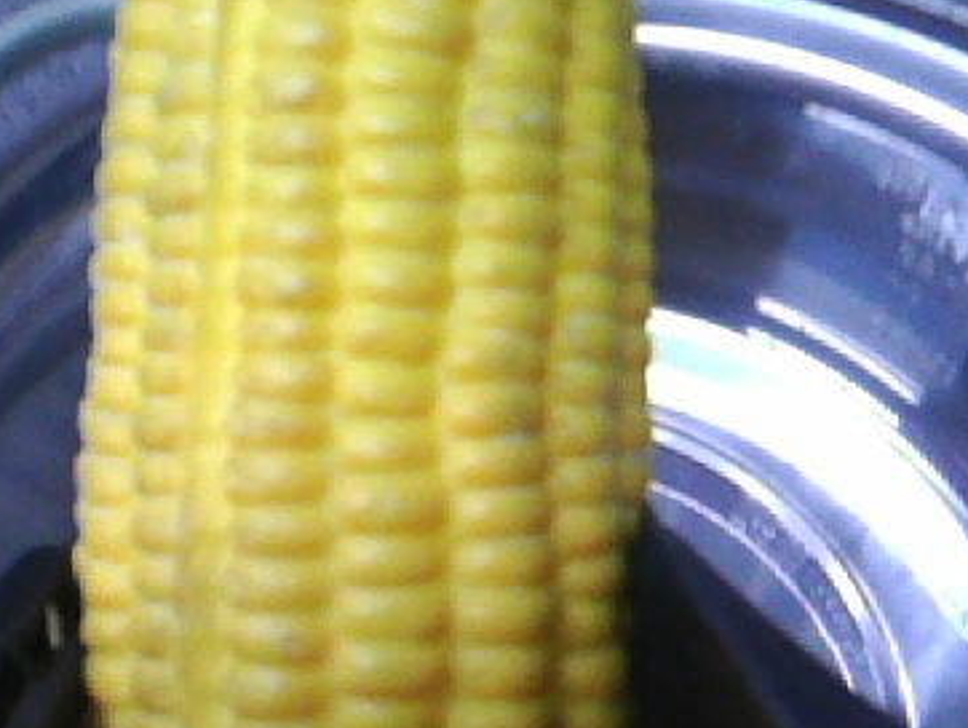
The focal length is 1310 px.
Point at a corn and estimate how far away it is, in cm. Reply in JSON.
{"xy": [367, 456], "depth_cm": 8.9}
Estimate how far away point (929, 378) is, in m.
0.242
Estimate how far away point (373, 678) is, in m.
0.086
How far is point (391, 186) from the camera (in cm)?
9.0
